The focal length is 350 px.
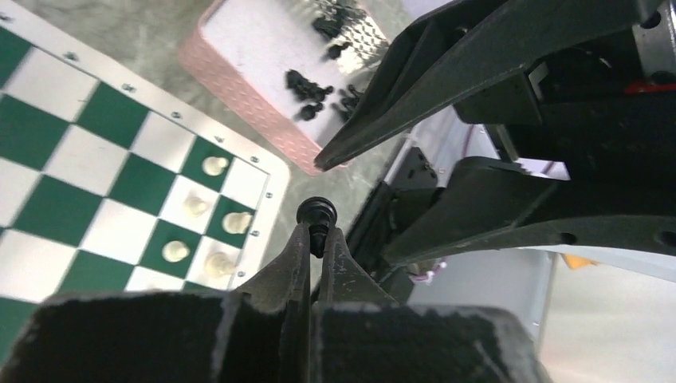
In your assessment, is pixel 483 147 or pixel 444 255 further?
pixel 483 147

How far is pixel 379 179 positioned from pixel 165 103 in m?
0.253

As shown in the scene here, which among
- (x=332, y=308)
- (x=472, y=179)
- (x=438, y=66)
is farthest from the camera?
(x=472, y=179)

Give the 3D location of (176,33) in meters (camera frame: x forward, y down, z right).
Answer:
(0.280, -0.131, -0.132)

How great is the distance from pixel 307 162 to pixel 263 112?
0.067 meters

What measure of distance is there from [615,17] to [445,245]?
0.342 ft

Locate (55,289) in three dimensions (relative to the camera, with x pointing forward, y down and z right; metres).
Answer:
(0.215, 0.060, -0.178)

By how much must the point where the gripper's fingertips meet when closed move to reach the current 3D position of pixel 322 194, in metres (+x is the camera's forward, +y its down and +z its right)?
(0.218, -0.017, -0.009)

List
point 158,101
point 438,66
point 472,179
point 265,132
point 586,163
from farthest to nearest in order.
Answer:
point 265,132 → point 158,101 → point 472,179 → point 586,163 → point 438,66

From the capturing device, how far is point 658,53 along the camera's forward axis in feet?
0.335

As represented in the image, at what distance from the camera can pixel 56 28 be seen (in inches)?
8.94

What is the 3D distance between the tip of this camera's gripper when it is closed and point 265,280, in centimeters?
6.4

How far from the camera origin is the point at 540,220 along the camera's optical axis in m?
0.141

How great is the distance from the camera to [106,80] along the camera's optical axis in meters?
0.243

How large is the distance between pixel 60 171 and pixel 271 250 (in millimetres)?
168

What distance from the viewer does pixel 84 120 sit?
0.761 feet

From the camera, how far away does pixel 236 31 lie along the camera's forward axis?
314 mm

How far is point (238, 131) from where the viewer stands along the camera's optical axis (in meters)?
0.310

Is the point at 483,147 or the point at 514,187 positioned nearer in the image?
the point at 514,187

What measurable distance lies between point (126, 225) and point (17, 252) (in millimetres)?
58

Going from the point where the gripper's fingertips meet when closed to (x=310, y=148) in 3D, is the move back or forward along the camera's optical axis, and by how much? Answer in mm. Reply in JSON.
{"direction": "forward", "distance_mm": 160}

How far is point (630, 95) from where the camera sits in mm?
112

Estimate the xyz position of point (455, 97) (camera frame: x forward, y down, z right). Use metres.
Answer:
(0.122, -0.034, 0.042)

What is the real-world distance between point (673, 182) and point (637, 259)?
8.47 inches

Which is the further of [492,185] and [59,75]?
[59,75]

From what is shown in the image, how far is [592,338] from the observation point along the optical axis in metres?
0.766

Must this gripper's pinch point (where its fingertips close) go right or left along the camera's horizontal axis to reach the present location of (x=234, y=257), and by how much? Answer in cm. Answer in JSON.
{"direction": "left", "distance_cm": 8.2}
